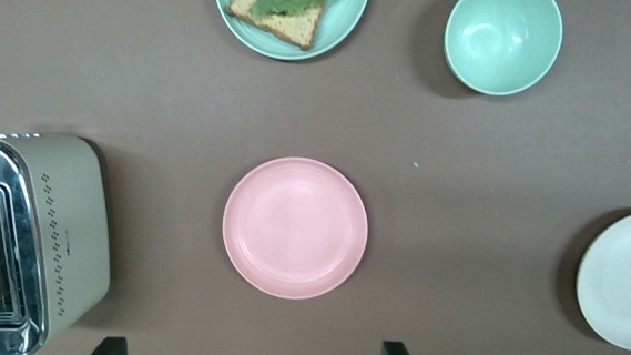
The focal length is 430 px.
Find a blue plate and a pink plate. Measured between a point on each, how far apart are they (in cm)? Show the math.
Blue plate: at (346, 8), depth ≈ 55.8 cm
Pink plate: at (294, 225), depth ≈ 61.4 cm
Offset across the image ≈ 29.4 cm
Depth offset = 61.4 - 55.8 = 5.6 cm
Total distance = √(offset across the image² + depth offset²) = √(29.4² + 5.6²) = 29.9 cm
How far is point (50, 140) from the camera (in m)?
0.538
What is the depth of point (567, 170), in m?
0.579
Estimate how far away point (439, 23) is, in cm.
56.1
